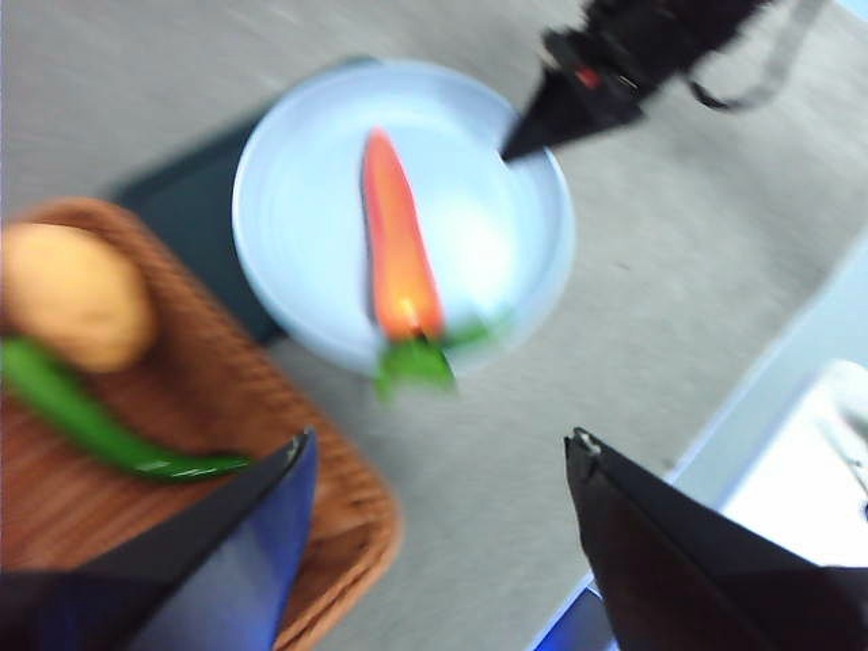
**Question:** Determine which of the green pepper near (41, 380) and the carrot is closer to the gripper's fingertips and name it.
(A) the carrot
(B) the green pepper
**Answer:** A

**Question:** Toward the carrot: must the brown wicker basket near (206, 392) shift left or right in the frame?
(A) right
(B) left
**Answer:** A

**Question:** Vertically in the image, from the brown wicker basket near (206, 392) to the carrot: up or down?
(A) down
(B) up
**Answer:** B

